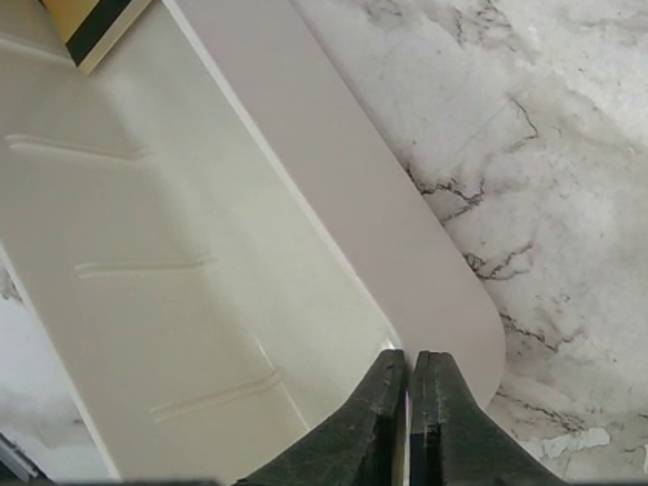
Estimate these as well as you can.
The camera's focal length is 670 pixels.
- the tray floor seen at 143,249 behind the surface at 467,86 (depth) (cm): 4.1
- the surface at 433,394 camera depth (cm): 11.1
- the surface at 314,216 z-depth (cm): 16.2
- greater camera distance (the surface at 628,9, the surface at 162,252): surface at 162,252
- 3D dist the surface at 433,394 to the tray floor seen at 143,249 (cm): 17.5
